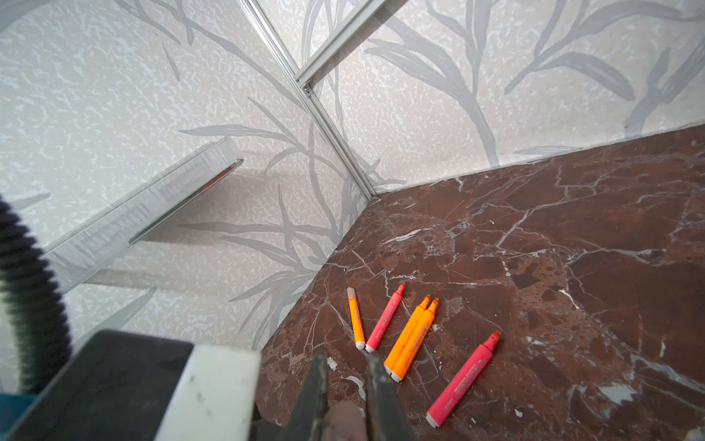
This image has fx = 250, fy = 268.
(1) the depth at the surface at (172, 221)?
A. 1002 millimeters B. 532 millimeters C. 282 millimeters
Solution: B
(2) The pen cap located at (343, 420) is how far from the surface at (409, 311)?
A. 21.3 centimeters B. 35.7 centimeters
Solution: B
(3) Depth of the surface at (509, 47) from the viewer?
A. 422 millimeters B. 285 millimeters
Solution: A
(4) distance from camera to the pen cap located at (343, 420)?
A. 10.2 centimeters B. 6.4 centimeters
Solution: B
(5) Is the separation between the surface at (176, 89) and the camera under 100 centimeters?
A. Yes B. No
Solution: A
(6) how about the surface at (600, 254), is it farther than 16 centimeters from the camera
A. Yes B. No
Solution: A
